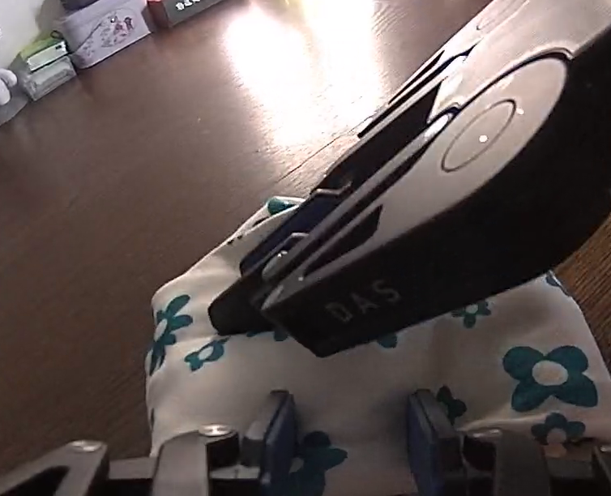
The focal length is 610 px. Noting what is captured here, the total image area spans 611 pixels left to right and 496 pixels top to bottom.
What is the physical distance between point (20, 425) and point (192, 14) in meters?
0.528

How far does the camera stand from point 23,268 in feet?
1.084

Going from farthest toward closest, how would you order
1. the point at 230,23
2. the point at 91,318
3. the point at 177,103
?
the point at 230,23 > the point at 177,103 > the point at 91,318

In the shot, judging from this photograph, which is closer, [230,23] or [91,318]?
[91,318]

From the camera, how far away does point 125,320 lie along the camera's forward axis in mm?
266

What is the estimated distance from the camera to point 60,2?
2.073 ft

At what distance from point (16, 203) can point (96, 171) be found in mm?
70

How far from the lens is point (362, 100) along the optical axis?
36.0cm

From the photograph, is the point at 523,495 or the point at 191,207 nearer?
the point at 523,495

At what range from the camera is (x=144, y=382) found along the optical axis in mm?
232

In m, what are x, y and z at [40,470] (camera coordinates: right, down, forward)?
(-0.043, 0.035, 0.085)

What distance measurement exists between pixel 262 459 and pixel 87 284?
213 mm

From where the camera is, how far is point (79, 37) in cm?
59.6

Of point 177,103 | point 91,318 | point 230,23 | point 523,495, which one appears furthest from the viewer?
point 230,23

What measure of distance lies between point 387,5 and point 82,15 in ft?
1.093

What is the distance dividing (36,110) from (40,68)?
64 millimetres

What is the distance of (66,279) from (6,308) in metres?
0.040

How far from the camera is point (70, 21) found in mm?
587

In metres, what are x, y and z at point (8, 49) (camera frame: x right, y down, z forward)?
(-0.350, -0.231, 0.615)

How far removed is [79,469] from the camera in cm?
8.6

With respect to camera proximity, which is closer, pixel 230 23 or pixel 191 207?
pixel 191 207

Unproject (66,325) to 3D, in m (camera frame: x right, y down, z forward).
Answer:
(-0.117, 0.037, 0.276)

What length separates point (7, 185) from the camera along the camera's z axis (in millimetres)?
438
